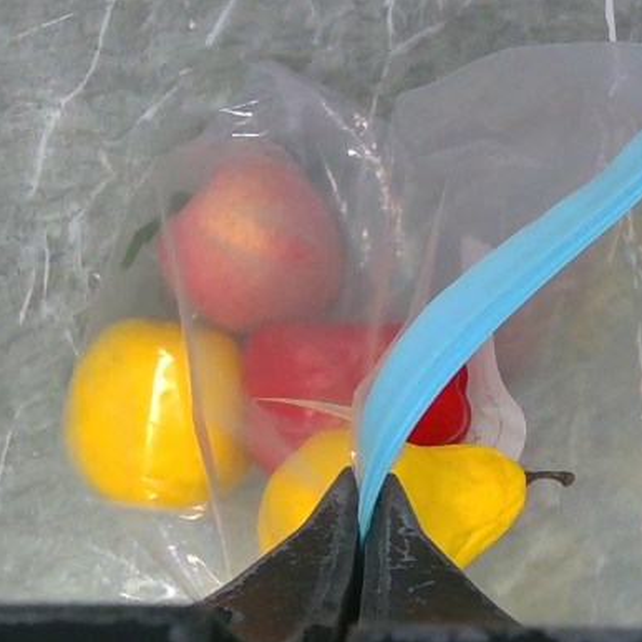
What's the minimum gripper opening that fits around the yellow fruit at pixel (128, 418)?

roughly 6.3 cm

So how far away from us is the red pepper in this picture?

roughly 27.6 cm

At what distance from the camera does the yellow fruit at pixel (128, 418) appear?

roughly 25.8 cm

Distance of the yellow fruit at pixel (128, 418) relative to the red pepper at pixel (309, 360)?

roughly 6.9 cm

